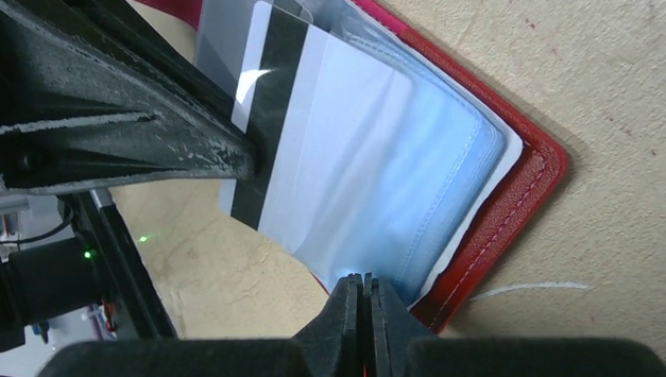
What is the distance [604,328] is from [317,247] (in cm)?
9.3

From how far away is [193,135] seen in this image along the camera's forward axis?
154mm

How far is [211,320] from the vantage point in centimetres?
29.1

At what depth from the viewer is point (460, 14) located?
114mm

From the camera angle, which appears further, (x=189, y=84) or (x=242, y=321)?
(x=242, y=321)

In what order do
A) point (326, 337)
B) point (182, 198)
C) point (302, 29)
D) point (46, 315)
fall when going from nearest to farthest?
point (326, 337), point (302, 29), point (182, 198), point (46, 315)

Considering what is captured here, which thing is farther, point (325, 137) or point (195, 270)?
point (195, 270)

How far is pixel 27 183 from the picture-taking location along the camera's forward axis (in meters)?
0.158

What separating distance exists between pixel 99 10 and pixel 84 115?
0.033 m

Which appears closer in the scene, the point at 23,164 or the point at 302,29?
the point at 302,29

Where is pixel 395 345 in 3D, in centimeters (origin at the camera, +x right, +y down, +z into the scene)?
(1.1, 2.8, 8.2)

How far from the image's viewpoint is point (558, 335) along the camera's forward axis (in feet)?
0.370

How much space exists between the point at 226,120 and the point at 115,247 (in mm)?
294

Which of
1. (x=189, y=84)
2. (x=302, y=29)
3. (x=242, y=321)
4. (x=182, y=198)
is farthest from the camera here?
(x=182, y=198)

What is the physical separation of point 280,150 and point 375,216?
0.130 ft

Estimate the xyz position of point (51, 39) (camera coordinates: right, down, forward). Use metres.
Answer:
(-0.077, -0.041, 0.132)

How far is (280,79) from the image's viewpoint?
14.4 cm

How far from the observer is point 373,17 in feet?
0.438

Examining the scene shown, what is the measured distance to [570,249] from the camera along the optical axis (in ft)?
0.346

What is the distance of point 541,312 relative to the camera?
11.5 centimetres

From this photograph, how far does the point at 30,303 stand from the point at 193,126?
0.316 metres

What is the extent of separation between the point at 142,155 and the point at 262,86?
0.049 meters

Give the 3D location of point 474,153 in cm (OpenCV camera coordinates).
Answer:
(3.5, -0.9, 11.1)
